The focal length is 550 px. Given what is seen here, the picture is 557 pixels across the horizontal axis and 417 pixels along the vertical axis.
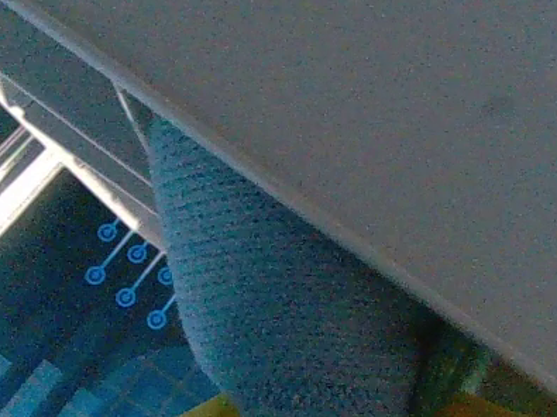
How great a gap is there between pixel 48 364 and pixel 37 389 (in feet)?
0.078

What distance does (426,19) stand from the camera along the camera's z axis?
0.225 ft

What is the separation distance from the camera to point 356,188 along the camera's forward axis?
6.4 cm

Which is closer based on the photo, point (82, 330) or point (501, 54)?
point (501, 54)

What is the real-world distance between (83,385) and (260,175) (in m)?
0.530

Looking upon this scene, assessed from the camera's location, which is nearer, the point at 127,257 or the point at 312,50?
the point at 312,50

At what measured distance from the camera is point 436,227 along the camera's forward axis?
0.211 ft

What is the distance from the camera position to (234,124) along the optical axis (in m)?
0.065

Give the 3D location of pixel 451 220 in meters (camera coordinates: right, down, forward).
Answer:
(0.021, 0.001, 0.064)

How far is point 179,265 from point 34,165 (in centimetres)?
52.9

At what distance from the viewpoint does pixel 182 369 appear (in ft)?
1.773

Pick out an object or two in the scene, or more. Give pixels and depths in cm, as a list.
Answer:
- grey-blue knitted sock [299, 351]: 6.7 cm

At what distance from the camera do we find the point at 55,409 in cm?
52.9

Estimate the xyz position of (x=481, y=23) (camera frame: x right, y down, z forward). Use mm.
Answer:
(26, -24, 69)

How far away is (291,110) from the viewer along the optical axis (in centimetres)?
6.6

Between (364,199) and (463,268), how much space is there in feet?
0.047

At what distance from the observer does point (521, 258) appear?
0.210 ft
